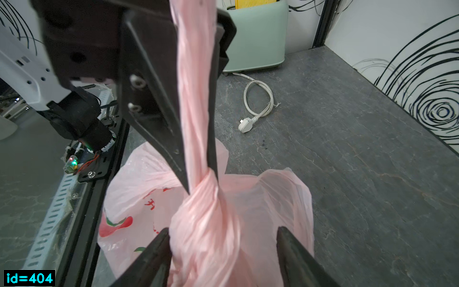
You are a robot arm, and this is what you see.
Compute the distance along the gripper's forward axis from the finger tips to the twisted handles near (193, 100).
0.006m.
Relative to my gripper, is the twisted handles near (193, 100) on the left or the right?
Left.
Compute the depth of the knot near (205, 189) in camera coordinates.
0.073m.
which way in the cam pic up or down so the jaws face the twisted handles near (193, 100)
Up.
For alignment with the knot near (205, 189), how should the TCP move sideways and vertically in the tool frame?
0.009m left, 0.038m up.
